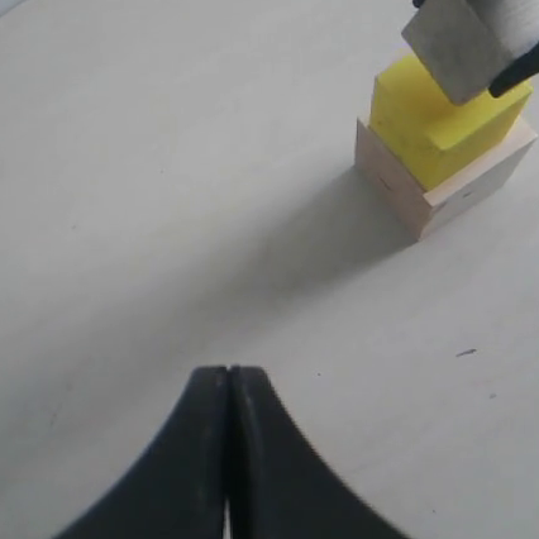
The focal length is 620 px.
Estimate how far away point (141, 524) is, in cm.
6.7
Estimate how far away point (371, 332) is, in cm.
45.2
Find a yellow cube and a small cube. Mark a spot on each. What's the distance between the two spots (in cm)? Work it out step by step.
Yellow cube: at (437, 137), depth ≈ 33.8 cm
Small cube: at (423, 211), depth ≈ 41.0 cm
Offset across the image ≈ 3.9 cm
Depth offset = 41.0 − 33.8 = 7.2 cm
Distance = √(offset across the image² + depth offset²) = √(3.9² + 7.2²) = 8.2 cm
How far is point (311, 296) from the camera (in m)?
0.467
